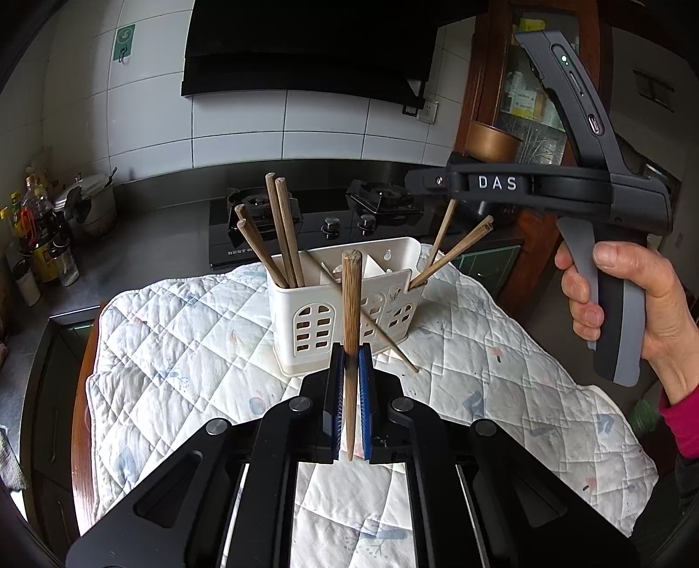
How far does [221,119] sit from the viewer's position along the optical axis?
0.71 m

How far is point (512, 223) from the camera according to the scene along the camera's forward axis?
3.298 ft

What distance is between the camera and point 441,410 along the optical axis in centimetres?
30.6

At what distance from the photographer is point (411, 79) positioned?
85.2 cm

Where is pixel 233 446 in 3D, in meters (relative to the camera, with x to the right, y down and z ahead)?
(-0.035, 0.048, 0.063)

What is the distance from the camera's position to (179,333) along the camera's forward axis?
0.34 m

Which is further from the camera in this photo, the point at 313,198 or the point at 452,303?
the point at 313,198

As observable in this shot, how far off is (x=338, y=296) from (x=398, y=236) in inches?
20.48

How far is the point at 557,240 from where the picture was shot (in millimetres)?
856

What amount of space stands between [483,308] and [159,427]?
0.57m

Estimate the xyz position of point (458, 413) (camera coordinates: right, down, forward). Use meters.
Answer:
(0.139, 0.170, 0.303)

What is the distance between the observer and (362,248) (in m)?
0.33

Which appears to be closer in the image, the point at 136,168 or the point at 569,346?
the point at 136,168

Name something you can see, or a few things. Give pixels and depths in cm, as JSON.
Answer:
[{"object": "white slotted utensil holder", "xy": [315, 323], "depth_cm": 28.1}, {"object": "quilted cloth", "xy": [175, 350], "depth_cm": 31.7}, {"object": "loose chopstick", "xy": [389, 340], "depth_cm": 36.0}]

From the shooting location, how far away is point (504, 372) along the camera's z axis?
0.36m

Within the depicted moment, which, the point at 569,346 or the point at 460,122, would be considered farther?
the point at 569,346

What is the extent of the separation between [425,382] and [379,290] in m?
0.15

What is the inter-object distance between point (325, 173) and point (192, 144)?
522 mm
